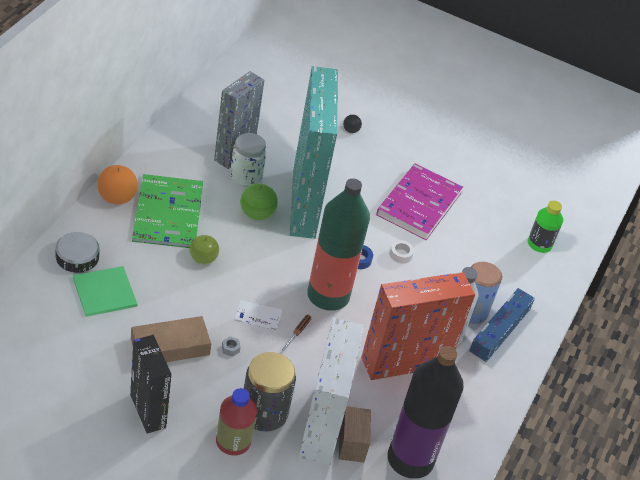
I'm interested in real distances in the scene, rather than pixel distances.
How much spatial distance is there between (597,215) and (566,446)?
740 mm

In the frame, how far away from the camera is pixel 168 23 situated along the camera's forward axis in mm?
2624

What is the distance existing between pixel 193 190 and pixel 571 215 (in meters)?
0.841

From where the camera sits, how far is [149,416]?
2.187 meters

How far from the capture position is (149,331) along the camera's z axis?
2.336 m

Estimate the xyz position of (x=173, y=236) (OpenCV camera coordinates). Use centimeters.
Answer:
(-29.9, -0.7, 254.4)

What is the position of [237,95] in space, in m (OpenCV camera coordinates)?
(-0.171, -0.299, 2.583)

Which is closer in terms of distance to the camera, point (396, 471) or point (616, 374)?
point (396, 471)

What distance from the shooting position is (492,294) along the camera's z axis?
245.3cm

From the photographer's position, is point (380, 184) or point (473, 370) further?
point (380, 184)

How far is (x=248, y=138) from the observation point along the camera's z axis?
2650mm

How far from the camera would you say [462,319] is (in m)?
2.322

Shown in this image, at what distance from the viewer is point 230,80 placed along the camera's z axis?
2.926 m

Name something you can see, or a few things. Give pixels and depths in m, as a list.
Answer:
- box (237, 114): 2.613 m

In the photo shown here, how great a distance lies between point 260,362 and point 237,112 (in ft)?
2.079

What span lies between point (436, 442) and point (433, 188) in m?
0.741

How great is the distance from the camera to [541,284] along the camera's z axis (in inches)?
103.09

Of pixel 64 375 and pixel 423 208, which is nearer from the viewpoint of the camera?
pixel 64 375
